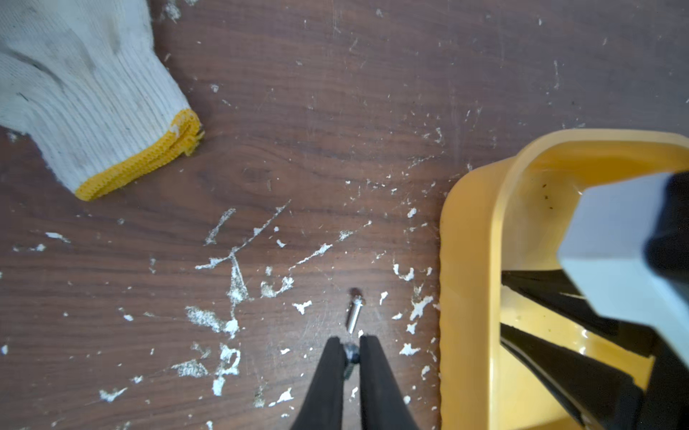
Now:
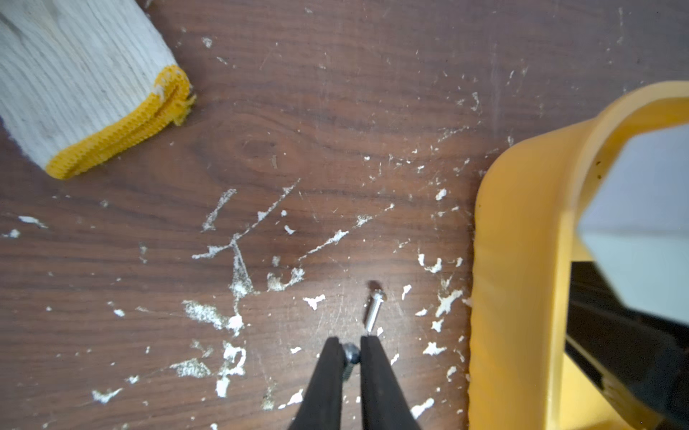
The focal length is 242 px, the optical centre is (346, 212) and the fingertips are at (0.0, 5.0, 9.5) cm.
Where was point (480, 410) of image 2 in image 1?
[450, 407]
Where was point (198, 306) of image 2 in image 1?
[199, 311]
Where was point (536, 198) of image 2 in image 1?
[479, 217]
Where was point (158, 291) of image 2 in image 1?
[164, 298]
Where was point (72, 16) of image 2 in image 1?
[105, 69]
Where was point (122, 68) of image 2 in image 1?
[144, 110]
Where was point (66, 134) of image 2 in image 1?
[94, 163]
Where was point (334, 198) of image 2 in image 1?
[320, 216]
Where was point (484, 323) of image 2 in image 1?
[451, 326]
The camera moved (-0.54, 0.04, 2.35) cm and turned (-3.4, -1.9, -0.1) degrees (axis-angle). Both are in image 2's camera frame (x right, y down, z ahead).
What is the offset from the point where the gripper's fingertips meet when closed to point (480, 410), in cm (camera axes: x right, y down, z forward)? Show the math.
Same point in image 1: (450, 407)
Lens distortion: small
With the camera's turn undone = (450, 407) rotated by (3.4, 1.9, 0.1) degrees = (454, 387)
Shift in x = 454 - 480 = -26 px
Pixels from centre = 454 - 346 = 108 px
Depth = (focal length * move right - pixels from centre * move ahead) / shift = (242 * (-0.54) - 108 * 2.35) / (-26) = (-130.68 - 253.8) / (-26) = -384.48 / (-26) = 14.8 cm
Right of the camera: about 8.2 cm
Down from the camera: about 11.4 cm
From the fingertips = (right, down, depth) - fingertips = (8.2, 11.4, 14.8) - (0.0, 5.0, 9.5) = (8.2, 6.4, 5.3) cm
If I closed now, would that point be between the fingertips? no
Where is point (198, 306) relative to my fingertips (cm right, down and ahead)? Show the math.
Same point in image 1: (199, 311)
Lens distortion: small
With the camera's turn undone = (199, 311) rotated by (3.4, 1.9, 0.1) degrees = (213, 293)
Shift in x = 213 - 198 = 15 px
Pixels from centre = 213 - 346 = -133 px
Depth = (focal length * move right - pixels from centre * move ahead) / shift = (242 * (-0.54) - (-133) * 2.35) / 15 = (-130.68 - (-312.55)) / 15 = 181.87 / 15 = 12.1 cm
Right of the camera: about -7.4 cm
Down from the camera: about 4.4 cm
From the fingertips = (right, down, depth) - fingertips = (-7.4, 4.4, 12.1) - (0.0, 5.0, 9.5) = (-7.4, -0.6, 2.6) cm
If I closed now, would that point be between the fingertips? no
